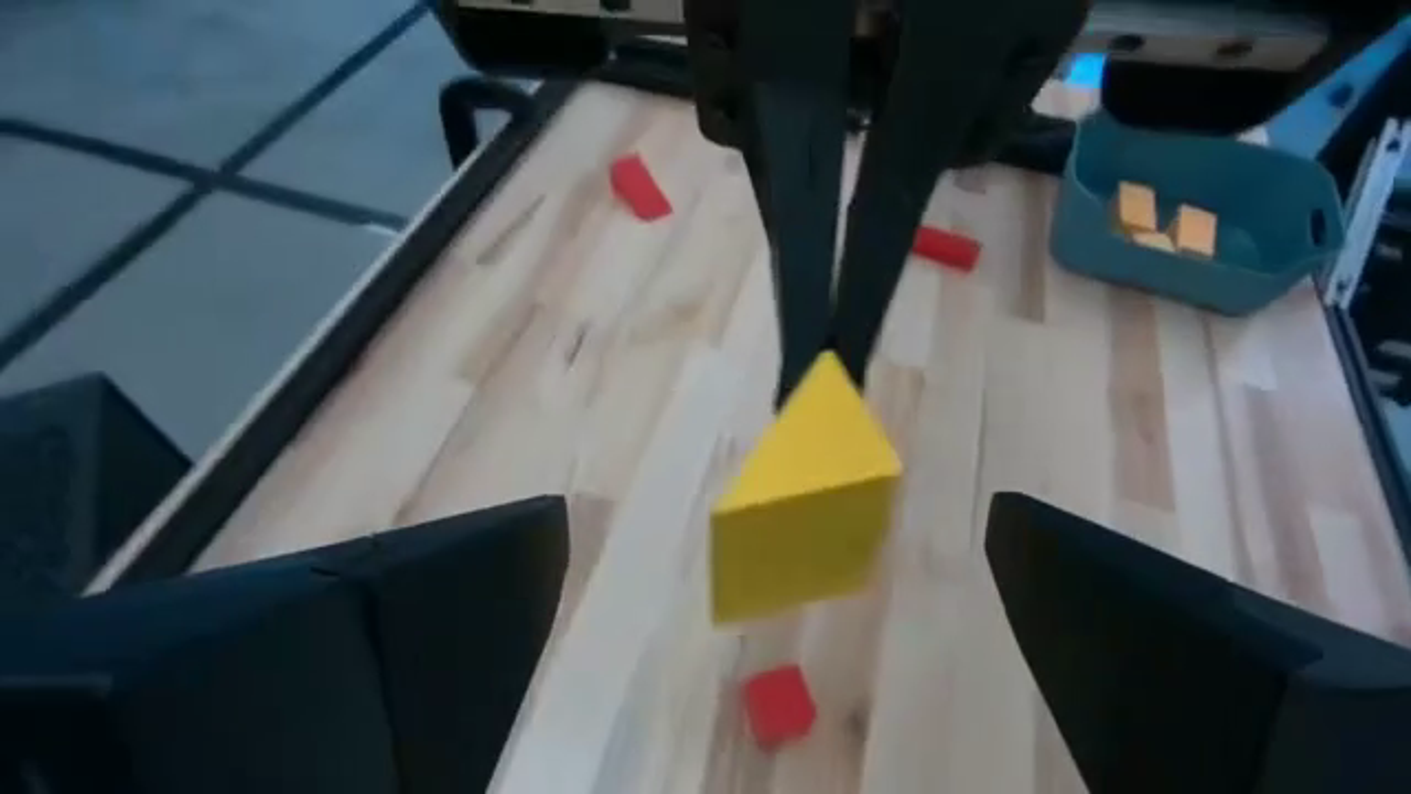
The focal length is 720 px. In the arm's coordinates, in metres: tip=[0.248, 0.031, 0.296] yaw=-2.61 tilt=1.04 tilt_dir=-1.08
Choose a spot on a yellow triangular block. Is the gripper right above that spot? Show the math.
Yellow triangular block: at (805, 490)
Spot straight below the gripper: (778, 528)
Gap right in the picture ≈ 0.003 m
Gap up in the picture ≈ 0.004 m
Picture right, in the arm's axes = (cos(yaw), sin(yaw)) = (cos(-2.61), sin(-2.61)) = (-0.862, -0.507)
Picture up, in the arm's axes = (-sin(yaw), cos(yaw)) = (0.507, -0.862)
Move = gap right × picture right + gap up × picture up = 0.003 × (-0.862, -0.507) + 0.004 × (0.507, -0.862) = (-0.001, -0.005) m
Goal = tip + move = (0.248, 0.031) + (-0.001, -0.005) = (0.247, 0.026) m
Length of the move = √((-0.001)² + (-0.005)²) = 0.005 m
Lined up (within 0.02 m)? 0.005 < 0.02, so yes
